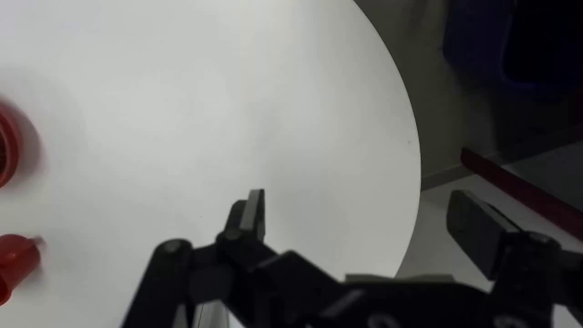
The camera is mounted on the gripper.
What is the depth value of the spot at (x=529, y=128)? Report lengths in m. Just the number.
1.359
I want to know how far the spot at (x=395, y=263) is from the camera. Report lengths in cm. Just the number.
61.6
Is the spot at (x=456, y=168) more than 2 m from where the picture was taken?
No.
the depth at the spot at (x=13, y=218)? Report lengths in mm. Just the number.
561
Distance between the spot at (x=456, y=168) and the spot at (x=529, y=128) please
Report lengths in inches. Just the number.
13.3
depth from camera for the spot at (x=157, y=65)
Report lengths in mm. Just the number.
484
